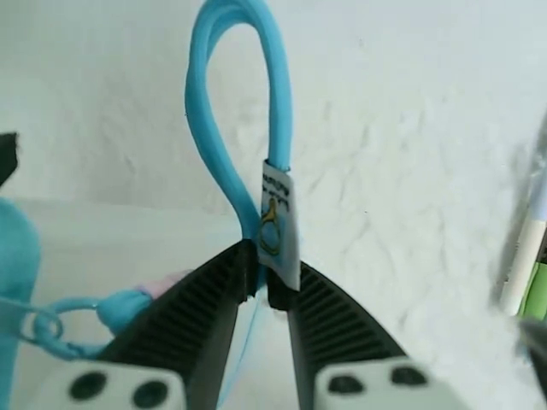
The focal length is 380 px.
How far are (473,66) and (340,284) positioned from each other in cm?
16.7

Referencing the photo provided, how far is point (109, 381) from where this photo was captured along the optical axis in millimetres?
72

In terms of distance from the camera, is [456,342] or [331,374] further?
[456,342]

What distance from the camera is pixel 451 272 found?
0.25 meters

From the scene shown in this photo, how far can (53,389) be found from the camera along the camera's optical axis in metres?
0.07

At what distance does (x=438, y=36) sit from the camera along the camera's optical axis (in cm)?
25.3

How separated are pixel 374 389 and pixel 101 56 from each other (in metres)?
0.30

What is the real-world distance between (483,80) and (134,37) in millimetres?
243

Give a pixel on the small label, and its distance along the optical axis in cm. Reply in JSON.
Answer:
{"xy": [279, 227], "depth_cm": 11.1}

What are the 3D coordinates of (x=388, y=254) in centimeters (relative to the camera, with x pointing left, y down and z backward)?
(-7.2, 3.3, -25.9)

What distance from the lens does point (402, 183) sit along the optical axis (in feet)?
0.84

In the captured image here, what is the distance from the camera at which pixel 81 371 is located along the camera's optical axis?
74 mm

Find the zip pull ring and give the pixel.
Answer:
[46, 329]

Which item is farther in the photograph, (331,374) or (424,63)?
(424,63)

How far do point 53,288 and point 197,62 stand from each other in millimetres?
252

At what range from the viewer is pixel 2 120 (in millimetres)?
298

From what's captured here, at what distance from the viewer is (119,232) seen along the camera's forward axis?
0.29m

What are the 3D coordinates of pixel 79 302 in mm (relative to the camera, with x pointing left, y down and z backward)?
(151, 73, -289)

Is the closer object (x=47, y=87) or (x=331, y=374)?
(x=331, y=374)
